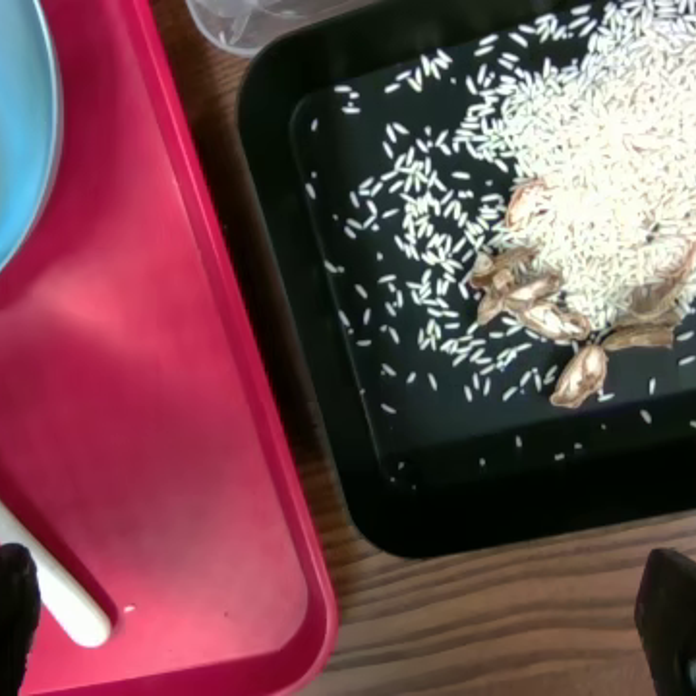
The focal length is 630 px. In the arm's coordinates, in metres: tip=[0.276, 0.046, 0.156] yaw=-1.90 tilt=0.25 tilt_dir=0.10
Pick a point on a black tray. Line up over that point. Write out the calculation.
Black tray: pixel (434, 503)
Spot straight below the gripper: (381, 355)
Error right in the picture ≈ 0.024 m
Error up in the picture ≈ -0.060 m
Picture right, in the arm's axes = (cos(yaw), sin(yaw)) = (cos(-1.90), sin(-1.90)) = (-0.323, -0.946)
Picture up, in the arm's axes = (-sin(yaw), cos(yaw)) = (0.946, -0.323)
Move = error right · picture right + error up · picture up = 0.024 · (-0.323, -0.946) + (-0.060) · (0.946, -0.323) = (-0.065, -0.003) m
Goal = tip + move = (0.276, 0.046) + (-0.065, -0.003) = (0.211, 0.043) m
Distance to move = √((-0.065)² + (-0.003)²) = 0.065 m
Lined up to begin with (within 0.02 m)? 0.065 ≥ 0.02, so no
